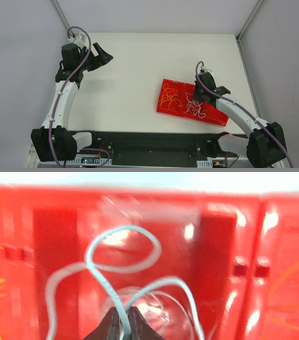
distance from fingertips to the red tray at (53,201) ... 71 millimetres
